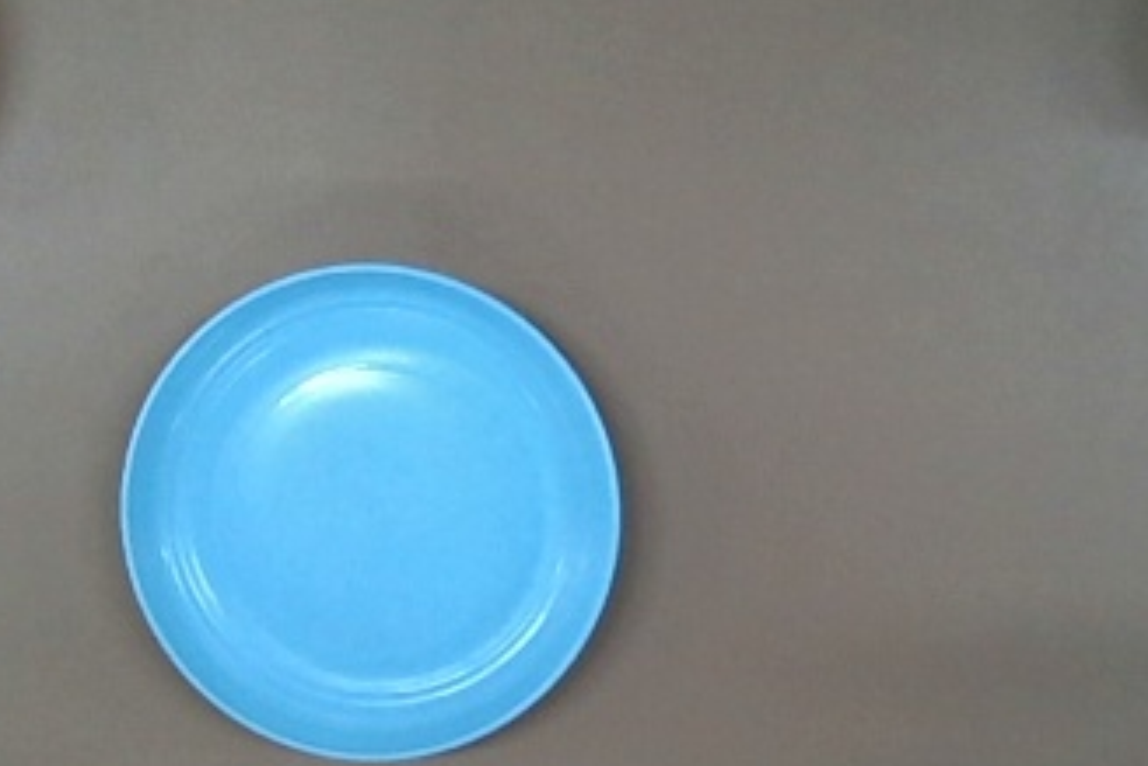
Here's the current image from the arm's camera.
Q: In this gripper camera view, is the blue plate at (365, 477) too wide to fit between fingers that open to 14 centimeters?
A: yes
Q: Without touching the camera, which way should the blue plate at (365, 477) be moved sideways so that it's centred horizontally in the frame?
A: right
